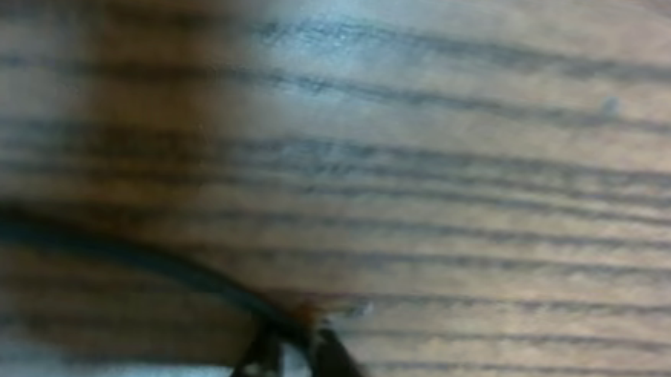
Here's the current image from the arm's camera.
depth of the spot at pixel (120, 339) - 8.9 cm
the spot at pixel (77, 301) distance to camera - 8.5 cm
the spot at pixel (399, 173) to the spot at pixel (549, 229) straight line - 3.7 cm
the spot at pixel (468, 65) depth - 9.4 cm
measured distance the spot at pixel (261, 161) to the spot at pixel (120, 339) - 4.2 cm
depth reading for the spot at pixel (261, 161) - 8.8 cm
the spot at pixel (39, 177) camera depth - 7.9 cm
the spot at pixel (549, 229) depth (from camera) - 10.8 cm
